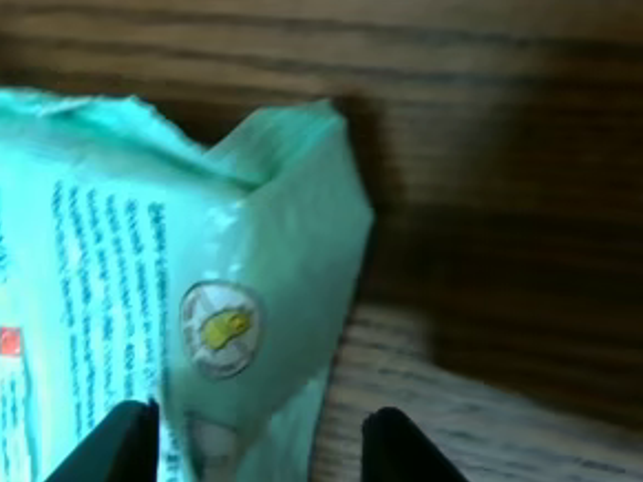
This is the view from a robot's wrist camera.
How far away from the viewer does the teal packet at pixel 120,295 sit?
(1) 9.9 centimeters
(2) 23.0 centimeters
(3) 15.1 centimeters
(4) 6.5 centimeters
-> (1)
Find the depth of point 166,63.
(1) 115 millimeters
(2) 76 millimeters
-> (1)
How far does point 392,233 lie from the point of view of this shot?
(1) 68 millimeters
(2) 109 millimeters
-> (2)
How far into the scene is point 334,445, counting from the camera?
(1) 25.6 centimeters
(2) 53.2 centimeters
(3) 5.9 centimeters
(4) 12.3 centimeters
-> (4)
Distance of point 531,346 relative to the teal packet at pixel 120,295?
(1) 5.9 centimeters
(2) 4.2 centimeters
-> (1)
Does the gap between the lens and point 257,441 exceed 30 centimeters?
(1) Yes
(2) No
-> (2)
